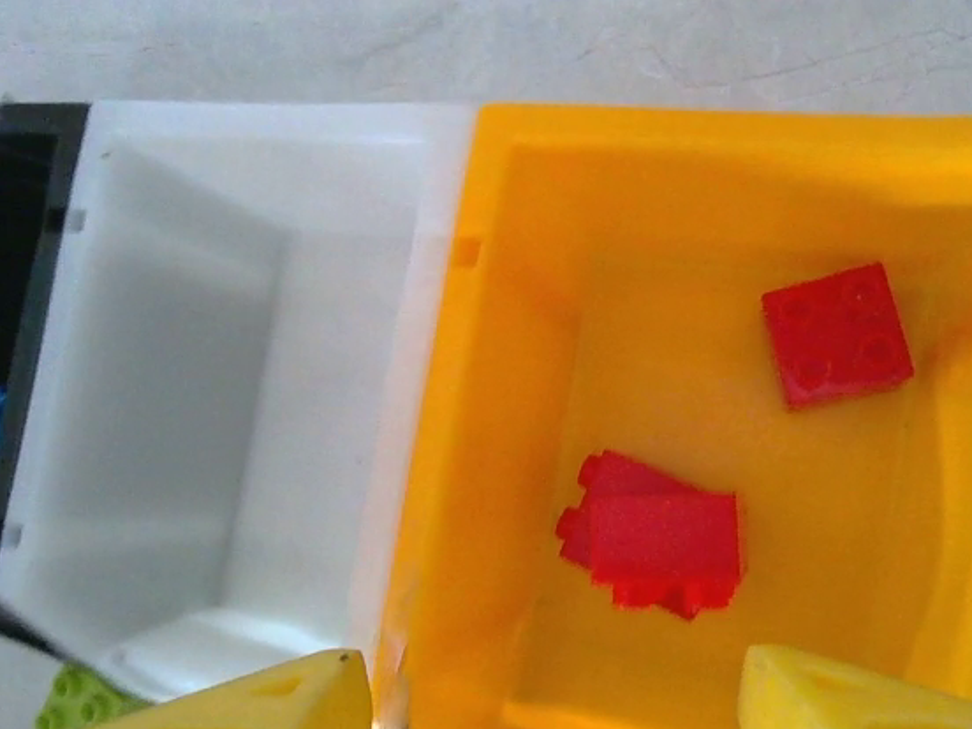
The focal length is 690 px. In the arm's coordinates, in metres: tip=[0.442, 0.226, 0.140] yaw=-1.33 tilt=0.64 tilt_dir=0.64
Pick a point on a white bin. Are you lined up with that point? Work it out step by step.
White bin: at (162, 351)
Spot straight below the gripper: (631, 616)
Gap right in the image ≈ -0.145 m
Gap up in the image ≈ 0.074 m
Image right, in the arm's axes = (cos(yaw), sin(yaw)) = (cos(-1.33), sin(-1.33)) = (0.238, -0.971)
Image up, in the arm's axes = (-sin(yaw), cos(yaw)) = (0.971, 0.238)
Move = gap right × image right + gap up × image up = -0.145 × (0.238, -0.971) + 0.074 × (0.971, 0.238) = (0.037, 0.158) m
Target = tip + move = (0.442, 0.226) + (0.037, 0.158) = (0.479, 0.384) m
Distance to move = √(0.037² + 0.158²) = 0.162 m
Lined up (within 0.02 m)? 0.162 ≥ 0.02, so no
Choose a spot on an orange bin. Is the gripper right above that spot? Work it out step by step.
Orange bin: at (497, 351)
Spot straight below the gripper: (631, 616)
Gap right in the image ≈ -0.029 m
Gap up in the image ≈ 0.061 m
Image right, in the arm's axes = (cos(yaw), sin(yaw)) = (cos(-1.33), sin(-1.33)) = (0.238, -0.971)
Image up, in the arm's axes = (-sin(yaw), cos(yaw)) = (0.971, 0.238)
Move = gap right × image right + gap up × image up = -0.029 × (0.238, -0.971) + 0.061 × (0.971, 0.238) = (0.052, 0.043) m
Target = tip + move = (0.442, 0.226) + (0.052, 0.043) = (0.494, 0.269) m
Distance to move = √(0.052² + 0.043²) = 0.067 m
Lined up (within 0.02 m)? 0.067 ≥ 0.02, so no
